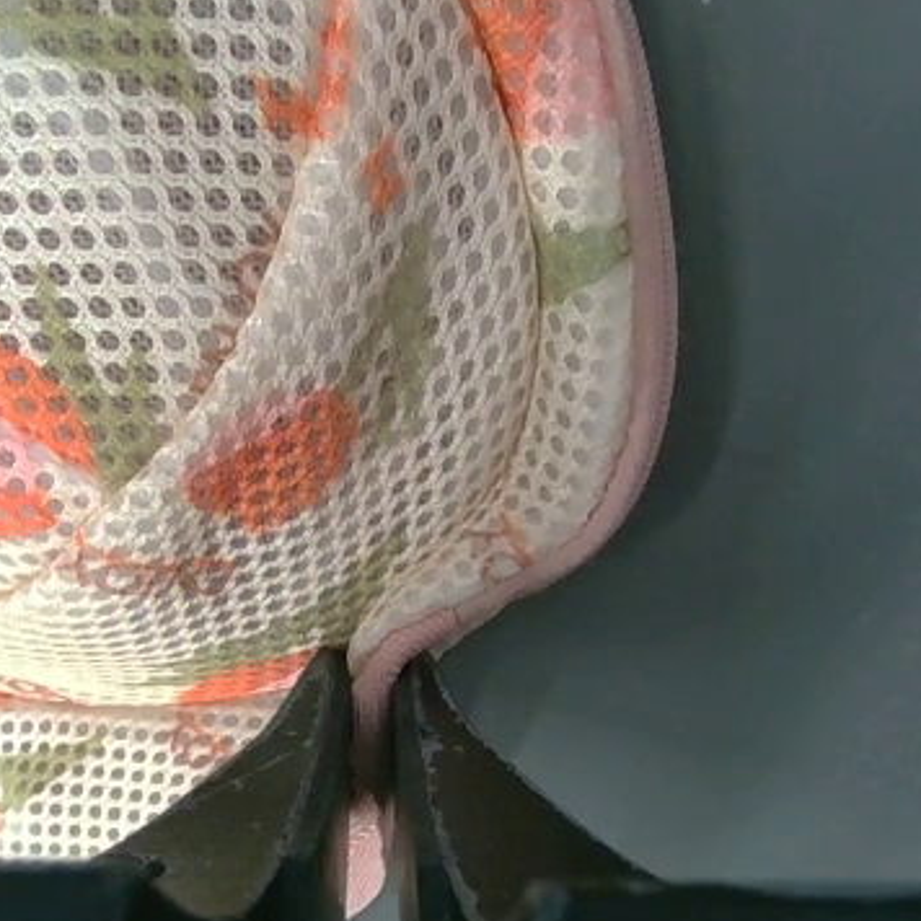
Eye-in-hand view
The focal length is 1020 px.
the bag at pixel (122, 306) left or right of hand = left
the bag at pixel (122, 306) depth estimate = 4.1 inches
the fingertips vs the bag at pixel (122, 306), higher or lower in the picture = lower
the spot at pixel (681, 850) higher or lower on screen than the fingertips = lower
